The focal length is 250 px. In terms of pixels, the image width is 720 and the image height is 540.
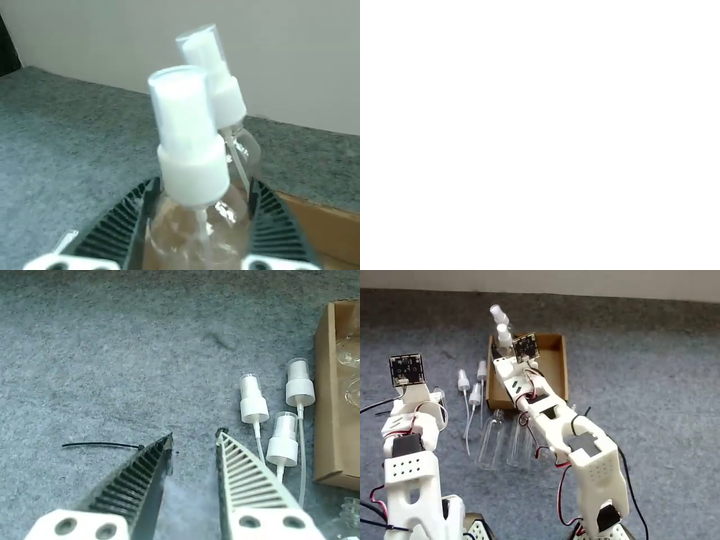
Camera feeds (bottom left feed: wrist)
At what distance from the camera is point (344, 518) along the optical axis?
171 mm

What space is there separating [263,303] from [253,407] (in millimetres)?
139

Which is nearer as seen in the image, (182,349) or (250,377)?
(250,377)

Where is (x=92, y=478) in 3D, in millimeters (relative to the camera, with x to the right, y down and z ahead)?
(-76, 64, 223)

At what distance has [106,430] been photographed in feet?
0.789

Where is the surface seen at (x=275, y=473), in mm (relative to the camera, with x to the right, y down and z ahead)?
(78, 55, 206)

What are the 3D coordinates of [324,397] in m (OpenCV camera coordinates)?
(0.114, -0.006, 0.202)

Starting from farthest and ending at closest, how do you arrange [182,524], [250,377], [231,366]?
1. [231,366]
2. [250,377]
3. [182,524]

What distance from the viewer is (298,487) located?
7.88 inches

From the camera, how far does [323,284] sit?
285mm

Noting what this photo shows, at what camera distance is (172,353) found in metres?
0.270

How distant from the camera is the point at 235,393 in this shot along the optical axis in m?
0.241

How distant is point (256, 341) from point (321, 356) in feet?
0.211

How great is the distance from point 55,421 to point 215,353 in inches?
6.87

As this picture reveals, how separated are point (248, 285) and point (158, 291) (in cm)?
10.8

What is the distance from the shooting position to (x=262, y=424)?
0.225 metres

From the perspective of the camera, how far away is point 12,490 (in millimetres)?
226

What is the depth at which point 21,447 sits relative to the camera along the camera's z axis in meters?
0.244

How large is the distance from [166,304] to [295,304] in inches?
5.66

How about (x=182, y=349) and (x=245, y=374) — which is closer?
(x=245, y=374)

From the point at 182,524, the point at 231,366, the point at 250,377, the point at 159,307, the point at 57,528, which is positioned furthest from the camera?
the point at 159,307

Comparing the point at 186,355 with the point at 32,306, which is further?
the point at 32,306

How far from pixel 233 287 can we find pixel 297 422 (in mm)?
179
